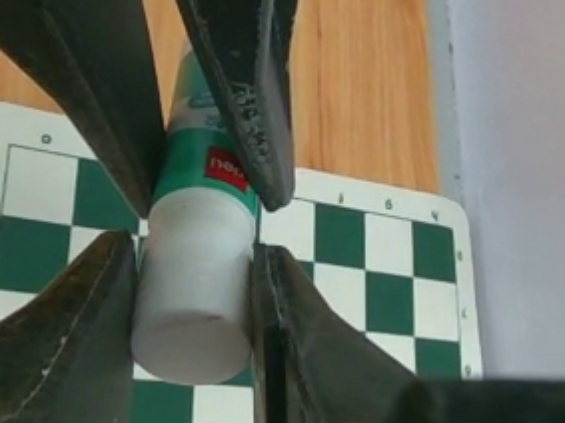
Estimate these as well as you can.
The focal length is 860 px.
<question>Estimate how far from the lens point <266, 126> is.</question>
<answer>Point <266, 126> is at a depth of 14.4cm.</answer>
<question>Compute the depth of point <434, 270> in camera coordinates.</question>
<answer>The z-distance from the camera to point <434, 270> is 55.9cm.</answer>
<question>Is point <18, 414> farther from the camera than point <376, 258>? Return a boolean.</question>
<answer>False</answer>
<question>what depth is point <24, 276> at</question>
<answer>The range from the camera to point <24, 276> is 41.7cm.</answer>
<question>Tell me the distance from the viewpoint to point <478, 74>.</question>
<answer>The distance between the lens and point <478, 74> is 60.6cm.</answer>
<question>What's the range from the camera to point <548, 6>?</question>
<answer>The estimated depth of point <548, 6> from the camera is 56.0cm.</answer>
<question>Point <266, 126> from point <478, 74>, distance?</question>
<answer>The distance from point <266, 126> to point <478, 74> is 48.9cm.</answer>
<question>If you measured straight from point <24, 276> to point <548, 6> with a ruler, what would you get?</question>
<answer>The vector from point <24, 276> to point <548, 6> has a length of 36.9cm.</answer>
